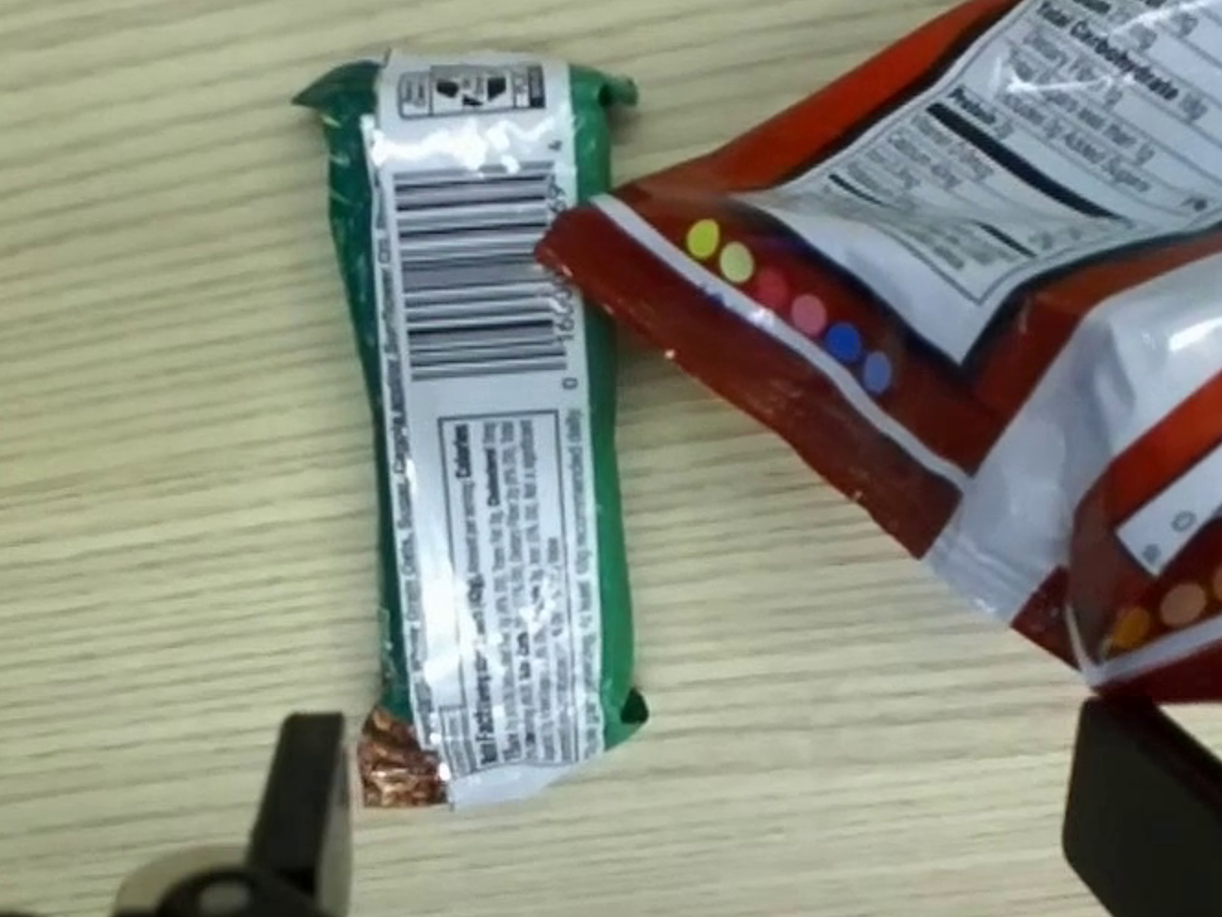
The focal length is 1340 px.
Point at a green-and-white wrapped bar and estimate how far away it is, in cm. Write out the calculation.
Location: (499, 457)
Edge pixels: (466, 56), (480, 802)
Span in the image = √((480 − 466)² + (802 − 56)²) = 746 px
Physical span ≈ 12.6 cm
Depth = focal length × physical span / span in the image = 1340 × 12.6 / 746 = 22.6 cm
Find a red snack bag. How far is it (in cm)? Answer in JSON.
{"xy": [1035, 291], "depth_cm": 15.4}
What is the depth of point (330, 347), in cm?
23.6
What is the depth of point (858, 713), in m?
0.248
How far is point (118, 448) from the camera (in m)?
0.243
